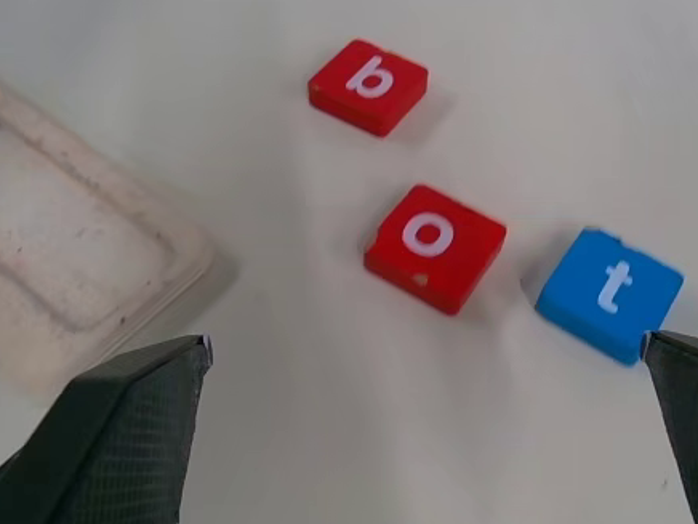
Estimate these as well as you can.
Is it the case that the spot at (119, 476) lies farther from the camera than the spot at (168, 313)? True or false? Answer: False.
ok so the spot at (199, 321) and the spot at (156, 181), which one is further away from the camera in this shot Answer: The spot at (156, 181).
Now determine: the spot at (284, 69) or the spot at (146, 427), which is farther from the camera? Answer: The spot at (284, 69).
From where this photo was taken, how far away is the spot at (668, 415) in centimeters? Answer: 9.3 centimeters.
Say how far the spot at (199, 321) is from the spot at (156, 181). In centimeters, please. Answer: 5.6 centimeters.
